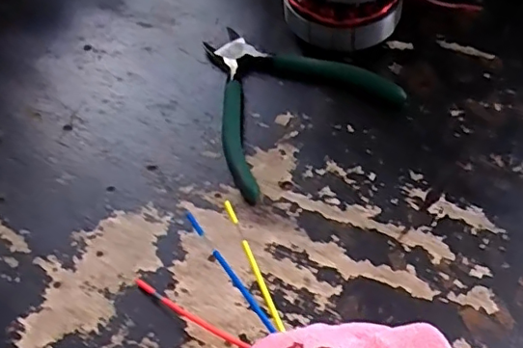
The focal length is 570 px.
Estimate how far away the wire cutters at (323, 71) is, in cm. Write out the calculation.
Edge pixels: (240, 193), (399, 86)
True span ~ 13.7 cm
Span in the image = sqrt((399 - 240)**2 + (193 - 86)**2) = 192 px
Depth = focal length * true span / span in the image = 570 * 13.7 / 192 = 40.7 cm
